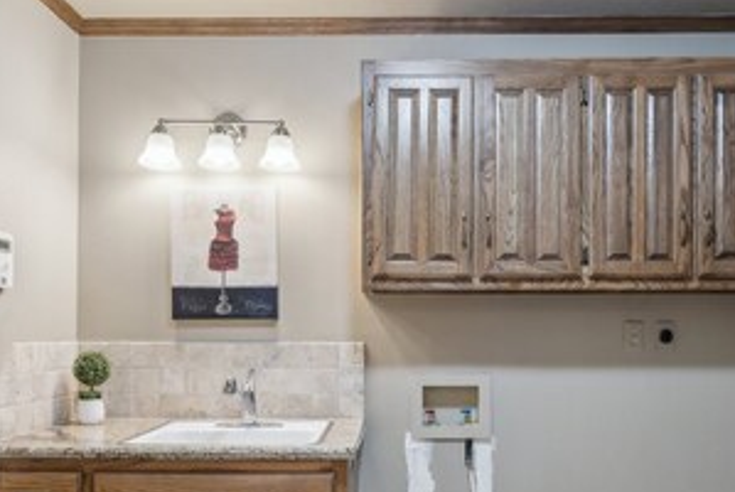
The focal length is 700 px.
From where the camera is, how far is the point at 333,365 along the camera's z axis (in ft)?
8.70

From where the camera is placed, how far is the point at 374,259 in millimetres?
2385

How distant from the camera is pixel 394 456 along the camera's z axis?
2629 millimetres

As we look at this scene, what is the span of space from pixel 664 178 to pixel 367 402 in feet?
4.40

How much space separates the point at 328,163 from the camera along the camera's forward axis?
9.08 feet

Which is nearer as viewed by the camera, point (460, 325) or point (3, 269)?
point (3, 269)

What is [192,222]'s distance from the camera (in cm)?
275

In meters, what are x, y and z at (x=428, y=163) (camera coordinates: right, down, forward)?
(0.21, -0.27, 2.42)

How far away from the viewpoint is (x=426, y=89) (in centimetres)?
244

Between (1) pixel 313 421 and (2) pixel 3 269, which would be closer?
(2) pixel 3 269

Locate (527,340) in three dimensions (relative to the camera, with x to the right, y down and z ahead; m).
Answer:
(0.62, 0.38, 2.66)

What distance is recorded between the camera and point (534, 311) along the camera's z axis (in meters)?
2.67

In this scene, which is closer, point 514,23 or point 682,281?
point 682,281

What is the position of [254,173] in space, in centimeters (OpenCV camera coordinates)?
(-44, -27, 277)

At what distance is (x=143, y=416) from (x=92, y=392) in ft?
0.86

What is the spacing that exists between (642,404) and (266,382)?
1.46 meters

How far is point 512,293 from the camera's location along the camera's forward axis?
259cm

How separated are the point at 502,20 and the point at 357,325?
1.29m

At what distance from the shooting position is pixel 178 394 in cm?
265

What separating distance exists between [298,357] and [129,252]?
2.56 feet

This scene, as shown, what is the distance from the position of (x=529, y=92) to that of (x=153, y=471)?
1.72 meters
